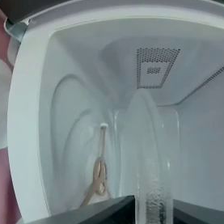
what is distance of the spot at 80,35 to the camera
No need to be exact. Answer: Approximately 92 millimetres.
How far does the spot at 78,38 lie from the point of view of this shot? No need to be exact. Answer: Approximately 95 millimetres.
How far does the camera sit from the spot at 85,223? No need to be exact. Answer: Approximately 55 millimetres.
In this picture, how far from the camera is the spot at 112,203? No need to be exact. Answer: Approximately 81 millimetres.
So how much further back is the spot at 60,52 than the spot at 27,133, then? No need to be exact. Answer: Approximately 22 millimetres.
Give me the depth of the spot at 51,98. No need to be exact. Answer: Approximately 94 millimetres.
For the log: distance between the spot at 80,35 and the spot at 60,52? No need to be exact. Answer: Approximately 20 millimetres.
